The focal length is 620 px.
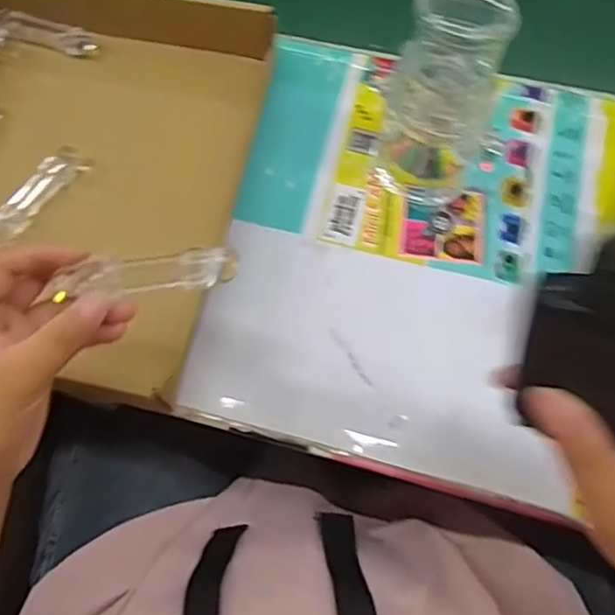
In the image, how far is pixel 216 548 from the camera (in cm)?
46.5

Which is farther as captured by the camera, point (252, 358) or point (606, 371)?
point (252, 358)

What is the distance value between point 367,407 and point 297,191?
0.172m

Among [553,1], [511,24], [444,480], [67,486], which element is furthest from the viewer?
[553,1]

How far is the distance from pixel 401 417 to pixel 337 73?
289 millimetres

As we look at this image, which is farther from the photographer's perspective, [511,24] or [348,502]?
[348,502]

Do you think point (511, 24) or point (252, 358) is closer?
point (511, 24)

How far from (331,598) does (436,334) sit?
182mm

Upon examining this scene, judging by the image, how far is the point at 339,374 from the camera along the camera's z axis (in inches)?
17.65

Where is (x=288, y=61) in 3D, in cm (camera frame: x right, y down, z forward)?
(-1.7, -21.4, 51.4)

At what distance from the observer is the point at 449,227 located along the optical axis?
472 mm

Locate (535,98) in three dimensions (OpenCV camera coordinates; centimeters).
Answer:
(19.3, -17.6, 50.5)

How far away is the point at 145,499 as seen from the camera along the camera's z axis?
20.99 inches

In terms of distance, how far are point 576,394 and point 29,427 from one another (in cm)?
25.1

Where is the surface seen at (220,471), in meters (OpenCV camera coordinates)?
(-0.076, 0.139, 0.560)

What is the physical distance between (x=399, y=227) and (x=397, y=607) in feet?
0.841

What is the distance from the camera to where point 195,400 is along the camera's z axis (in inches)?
17.46

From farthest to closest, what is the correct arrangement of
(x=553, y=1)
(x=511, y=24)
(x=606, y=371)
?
(x=553, y=1) > (x=511, y=24) > (x=606, y=371)

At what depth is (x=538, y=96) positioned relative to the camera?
0.506 metres

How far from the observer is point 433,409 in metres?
0.439

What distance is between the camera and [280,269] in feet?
1.513

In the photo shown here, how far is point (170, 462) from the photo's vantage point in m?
0.553

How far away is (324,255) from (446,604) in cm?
24.7
